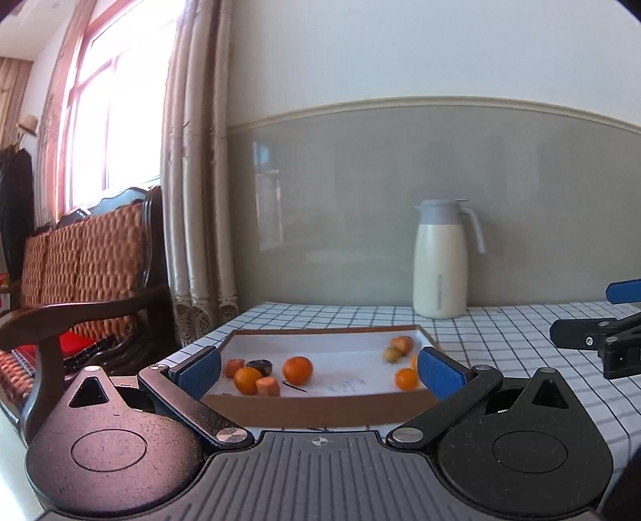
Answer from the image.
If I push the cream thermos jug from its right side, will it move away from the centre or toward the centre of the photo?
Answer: toward the centre
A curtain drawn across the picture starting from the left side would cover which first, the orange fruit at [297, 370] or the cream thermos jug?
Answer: the orange fruit
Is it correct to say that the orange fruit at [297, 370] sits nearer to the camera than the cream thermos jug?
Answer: yes
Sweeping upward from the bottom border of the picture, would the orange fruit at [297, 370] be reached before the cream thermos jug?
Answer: yes
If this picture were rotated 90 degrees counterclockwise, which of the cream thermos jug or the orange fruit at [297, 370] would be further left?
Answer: the cream thermos jug
